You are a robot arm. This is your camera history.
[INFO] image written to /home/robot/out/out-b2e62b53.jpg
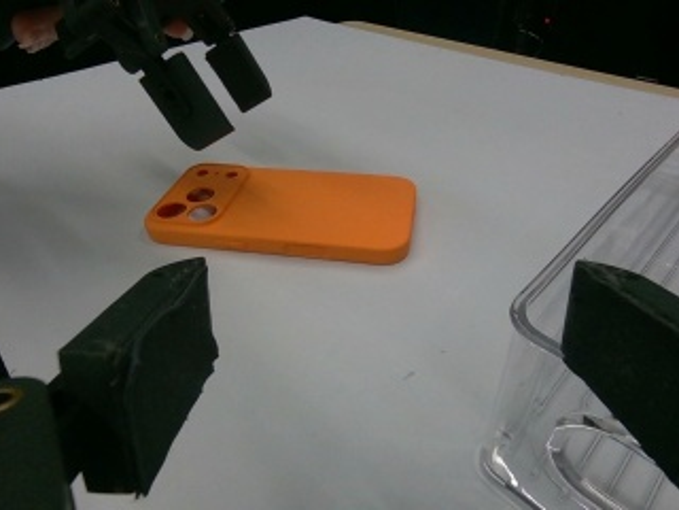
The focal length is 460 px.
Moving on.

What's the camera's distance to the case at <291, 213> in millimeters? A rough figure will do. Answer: 262
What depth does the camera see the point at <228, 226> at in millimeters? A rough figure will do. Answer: 254
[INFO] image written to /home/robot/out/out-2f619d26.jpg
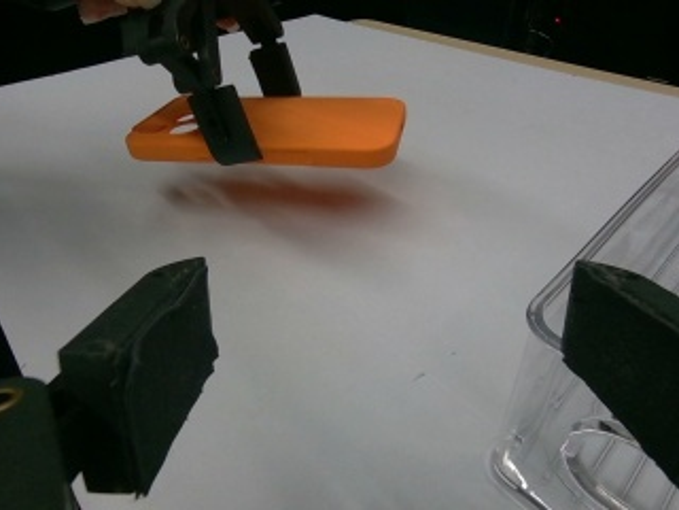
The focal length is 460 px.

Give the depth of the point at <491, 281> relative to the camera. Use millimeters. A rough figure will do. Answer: 227
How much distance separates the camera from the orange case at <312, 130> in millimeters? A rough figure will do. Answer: 246
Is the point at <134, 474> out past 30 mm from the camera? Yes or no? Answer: yes
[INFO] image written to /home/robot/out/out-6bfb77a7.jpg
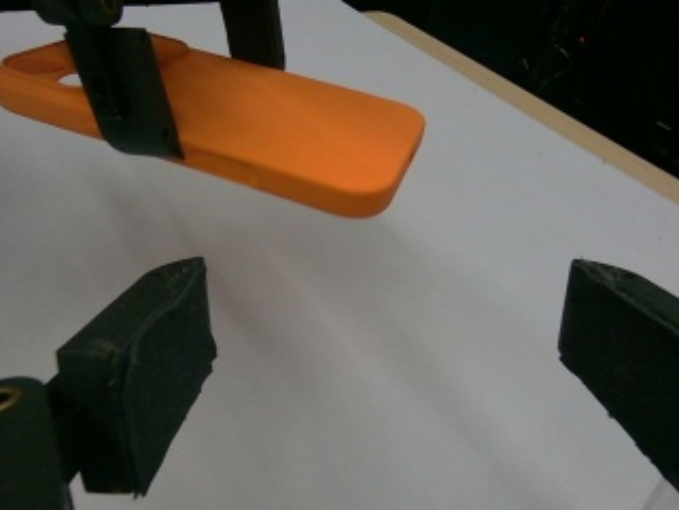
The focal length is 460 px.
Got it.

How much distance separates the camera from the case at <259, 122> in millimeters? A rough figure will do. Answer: 159
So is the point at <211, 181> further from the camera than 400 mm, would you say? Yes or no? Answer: no
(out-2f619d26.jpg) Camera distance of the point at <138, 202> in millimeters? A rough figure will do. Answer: 298
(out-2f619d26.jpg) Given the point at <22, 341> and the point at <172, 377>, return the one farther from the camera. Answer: point at <22, 341>
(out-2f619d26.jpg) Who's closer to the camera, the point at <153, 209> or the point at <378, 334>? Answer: point at <378, 334>
